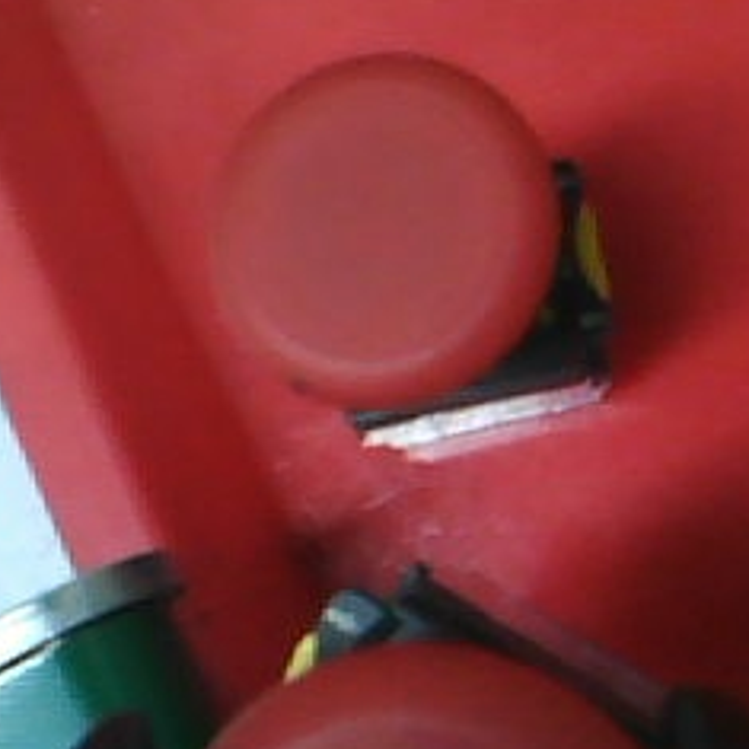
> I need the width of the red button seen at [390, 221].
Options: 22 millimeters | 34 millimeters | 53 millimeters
34 millimeters
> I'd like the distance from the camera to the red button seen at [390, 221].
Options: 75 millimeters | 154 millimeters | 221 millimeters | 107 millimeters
154 millimeters
